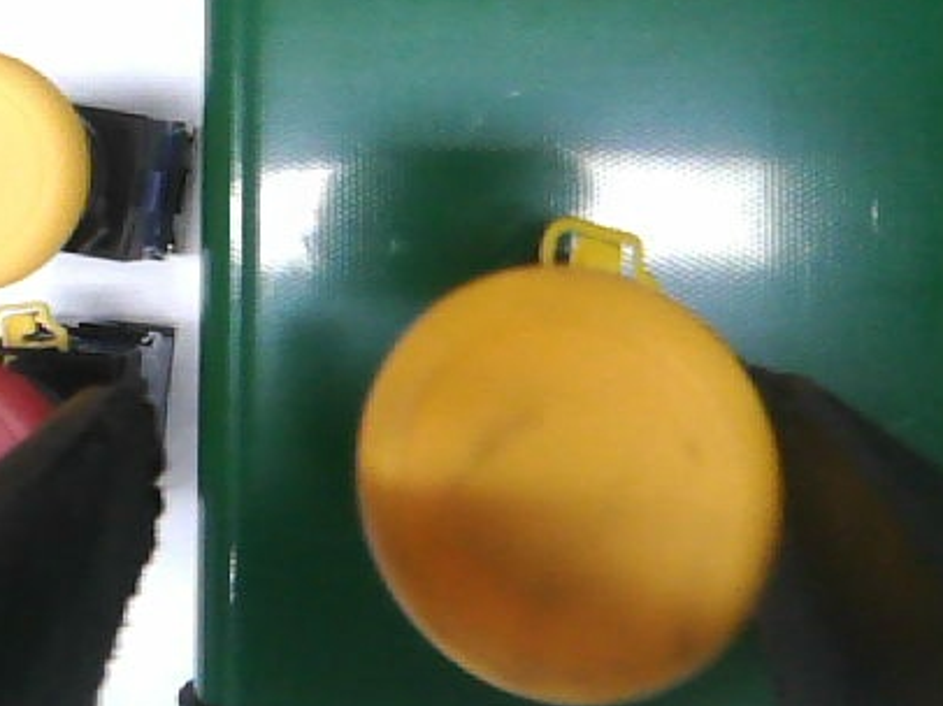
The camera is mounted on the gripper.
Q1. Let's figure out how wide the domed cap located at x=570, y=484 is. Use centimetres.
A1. The domed cap located at x=570, y=484: about 4.1 centimetres.

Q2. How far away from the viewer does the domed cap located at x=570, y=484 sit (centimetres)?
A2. 10.7 centimetres from the camera.

